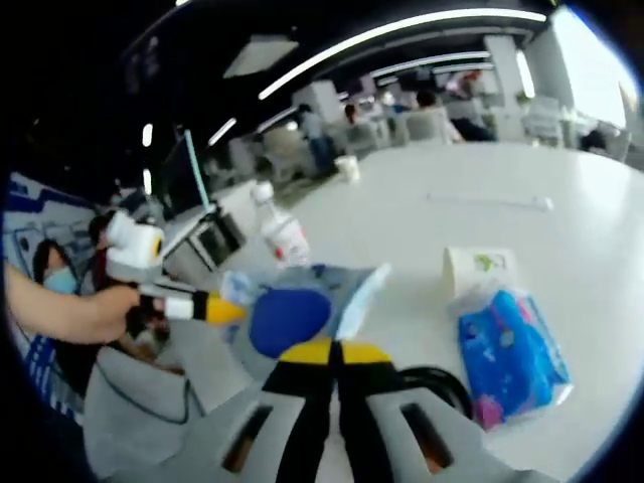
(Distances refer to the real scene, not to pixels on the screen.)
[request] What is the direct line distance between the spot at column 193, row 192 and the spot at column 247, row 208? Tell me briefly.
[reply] About 146 centimetres, straight-line.
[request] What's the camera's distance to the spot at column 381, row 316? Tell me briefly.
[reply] Depth: 25 centimetres.
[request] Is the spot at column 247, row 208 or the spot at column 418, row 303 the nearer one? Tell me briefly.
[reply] I'd say the spot at column 418, row 303.
